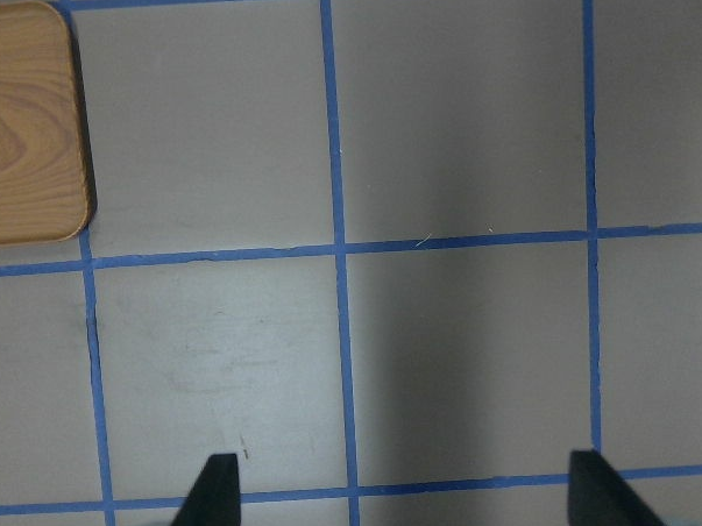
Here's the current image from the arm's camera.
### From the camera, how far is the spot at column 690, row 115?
50.0cm

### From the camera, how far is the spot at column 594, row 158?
50.4cm

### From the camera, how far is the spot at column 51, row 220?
51.0cm

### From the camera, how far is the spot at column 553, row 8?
49.6cm

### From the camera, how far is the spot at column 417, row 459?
52.3cm

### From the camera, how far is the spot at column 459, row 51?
49.9cm

